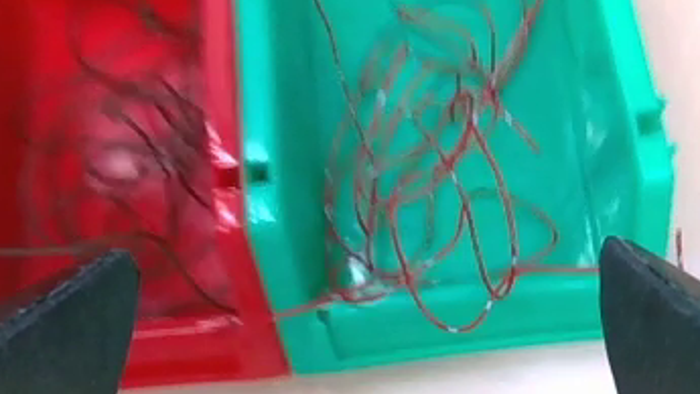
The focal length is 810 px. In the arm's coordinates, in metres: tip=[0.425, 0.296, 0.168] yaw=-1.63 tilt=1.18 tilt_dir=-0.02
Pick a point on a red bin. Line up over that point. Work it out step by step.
Red bin: pixel (57, 102)
Where the gripper would land: (405, 319)
Offset right in the picture: about -0.139 m
Offset up in the picture: about 0.090 m
Picture right, in the arm's axes = (cos(yaw), sin(yaw)) = (cos(-1.63), sin(-1.63)) = (-0.059, -0.998)
Picture up, in the arm's axes = (-sin(yaw), cos(yaw)) = (0.998, -0.059)
Move = offset right * picture right + offset up * picture up = -0.139 * (-0.059, -0.998) + 0.090 * (0.998, -0.059) = (0.098, 0.133) m
Goal = tip + move = (0.425, 0.296) + (0.098, 0.133) = (0.523, 0.429) m
Length of the move = sqrt(0.098^2 + 0.133^2) = 0.165 m
Lined up before moving (within 0.02 m)? 0.165 >= 0.02, so no
